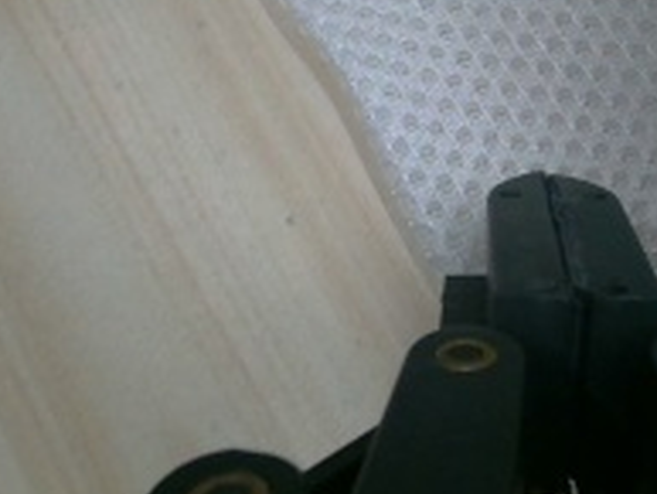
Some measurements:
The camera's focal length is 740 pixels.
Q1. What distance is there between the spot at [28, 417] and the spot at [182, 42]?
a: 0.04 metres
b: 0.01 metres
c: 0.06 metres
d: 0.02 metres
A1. c

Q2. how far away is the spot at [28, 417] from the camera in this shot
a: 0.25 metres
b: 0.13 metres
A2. b

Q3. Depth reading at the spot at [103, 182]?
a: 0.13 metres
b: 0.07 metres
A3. a

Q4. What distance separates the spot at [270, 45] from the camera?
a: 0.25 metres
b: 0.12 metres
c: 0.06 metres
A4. b

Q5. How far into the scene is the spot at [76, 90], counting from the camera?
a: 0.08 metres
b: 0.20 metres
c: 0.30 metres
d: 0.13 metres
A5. d

